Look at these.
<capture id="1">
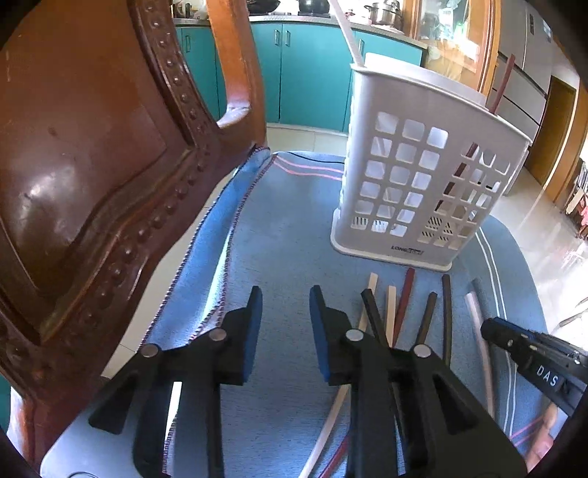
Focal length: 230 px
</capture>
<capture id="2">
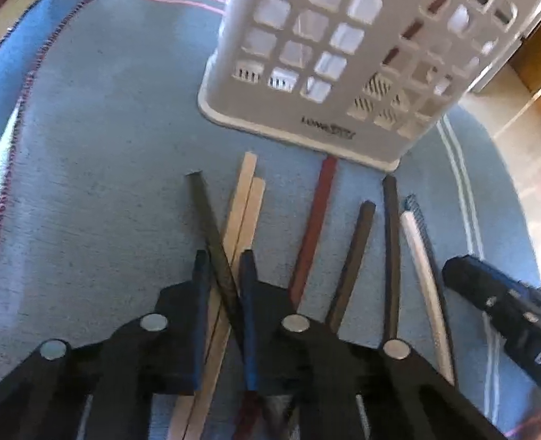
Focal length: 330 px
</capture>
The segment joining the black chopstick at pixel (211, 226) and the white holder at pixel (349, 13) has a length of 10.8 cm.
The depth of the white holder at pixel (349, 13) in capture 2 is 11.3 cm.
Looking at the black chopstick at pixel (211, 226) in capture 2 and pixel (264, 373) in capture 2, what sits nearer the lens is pixel (264, 373) in capture 2.
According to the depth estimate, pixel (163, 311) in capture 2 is 8.8 cm from the camera.
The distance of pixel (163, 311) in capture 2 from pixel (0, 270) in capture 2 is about 6.9 cm.
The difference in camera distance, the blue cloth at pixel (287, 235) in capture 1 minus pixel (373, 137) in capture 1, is 8.4 cm.
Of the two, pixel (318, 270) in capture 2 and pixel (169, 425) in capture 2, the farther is pixel (318, 270) in capture 2.
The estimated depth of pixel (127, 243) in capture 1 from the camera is 9.4 cm.
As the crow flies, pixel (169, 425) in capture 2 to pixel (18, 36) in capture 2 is 18.9 cm.
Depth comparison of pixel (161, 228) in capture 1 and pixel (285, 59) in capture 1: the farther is pixel (285, 59) in capture 1.
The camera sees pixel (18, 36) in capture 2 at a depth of 10.7 cm.
